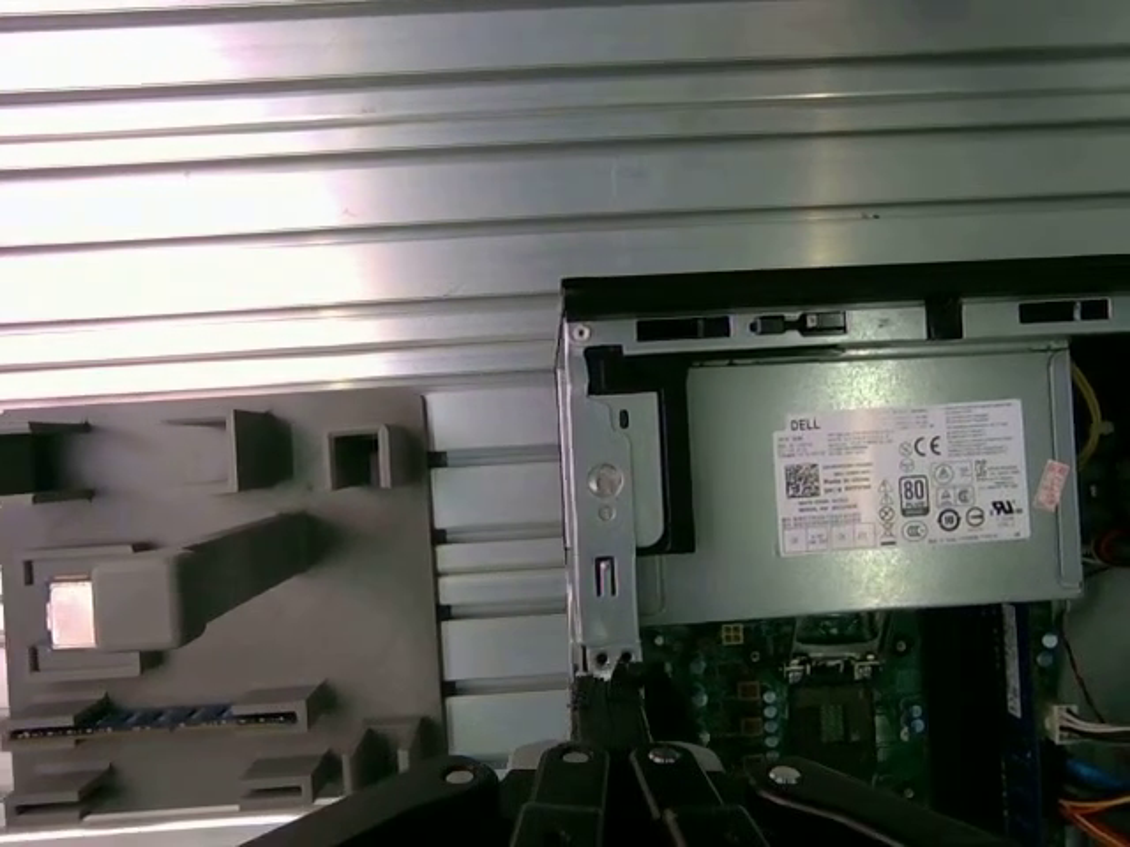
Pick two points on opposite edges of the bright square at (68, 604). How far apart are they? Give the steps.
Physical span ~ 3.5 cm
Edges: (67, 578), (72, 648)
Apparent span = sqrt((72 - 67)**2 + (648 - 578)**2) = 70 px
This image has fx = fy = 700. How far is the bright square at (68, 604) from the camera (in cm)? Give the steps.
Depth = focal length * physical span / apparent span = 700 * 3.5 / 70 = 35.0 cm
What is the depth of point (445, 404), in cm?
36.6
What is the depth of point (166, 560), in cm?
21.9
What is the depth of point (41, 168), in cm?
36.3
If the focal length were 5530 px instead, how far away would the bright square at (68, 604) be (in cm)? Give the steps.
Depth = focal length * physical span / apparent span = 5530 * 3.5 / 70 = 276.5 cm
